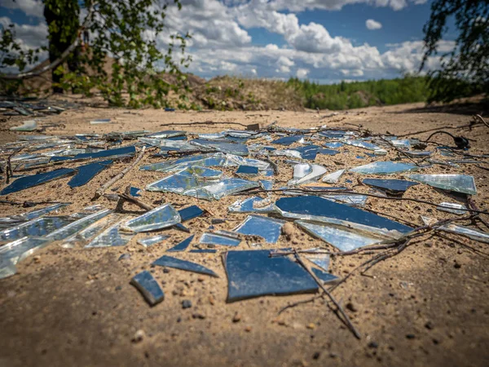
For this image, is the thin stick at x=330, y=298 less than 80 cm away from the camera?
Yes.
Can you tell how far the broken mirror shard at x=337, y=215 is from the camera? (in centimeters) Just the number.
51
If I'm looking through this camera, how far away is the spot at pixel x=287, y=269? (in centimeters) Just the number.
40
What distance separates the spot at pixel x=323, y=270 from the camera? (in centimeters) Just the number.
40
What's the camera depth reading for the spot at pixel x=63, y=249? (in centimeters) Just the number.
42
Report the depth value at the spot at pixel x=36, y=187. (in centimeters) Just the number.
61
